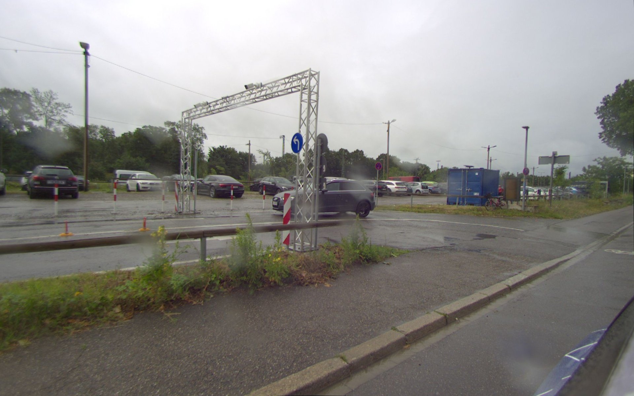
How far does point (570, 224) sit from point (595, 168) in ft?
160

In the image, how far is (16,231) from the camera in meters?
7.28

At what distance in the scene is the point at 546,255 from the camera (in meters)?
7.52

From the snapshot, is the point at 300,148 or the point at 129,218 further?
the point at 129,218

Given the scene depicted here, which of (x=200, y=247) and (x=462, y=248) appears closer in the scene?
(x=200, y=247)

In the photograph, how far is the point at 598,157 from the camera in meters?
51.9

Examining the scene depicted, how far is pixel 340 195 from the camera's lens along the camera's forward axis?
12566 millimetres

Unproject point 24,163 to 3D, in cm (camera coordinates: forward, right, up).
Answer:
(7384, -6502, 676)

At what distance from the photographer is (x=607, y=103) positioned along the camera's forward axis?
228 feet

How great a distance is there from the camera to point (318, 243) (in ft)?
24.8

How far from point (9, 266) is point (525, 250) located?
9.95 meters

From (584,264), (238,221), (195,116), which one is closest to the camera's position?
(584,264)

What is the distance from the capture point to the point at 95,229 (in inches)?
301

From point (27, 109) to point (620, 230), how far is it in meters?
102

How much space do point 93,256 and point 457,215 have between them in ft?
48.2

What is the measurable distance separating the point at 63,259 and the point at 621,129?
90.8 meters

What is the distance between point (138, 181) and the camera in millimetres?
22512

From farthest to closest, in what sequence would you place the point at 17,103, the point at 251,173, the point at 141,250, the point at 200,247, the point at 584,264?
the point at 17,103
the point at 251,173
the point at 584,264
the point at 200,247
the point at 141,250

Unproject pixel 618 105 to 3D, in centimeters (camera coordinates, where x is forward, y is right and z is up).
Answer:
(6643, 6191, 1724)

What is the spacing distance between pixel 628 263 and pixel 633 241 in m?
4.51

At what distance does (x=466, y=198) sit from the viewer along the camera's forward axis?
2034cm

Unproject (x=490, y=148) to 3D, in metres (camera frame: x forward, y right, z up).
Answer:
(58.35, 31.56, 7.89)

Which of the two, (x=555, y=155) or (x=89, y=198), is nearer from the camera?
(x=89, y=198)
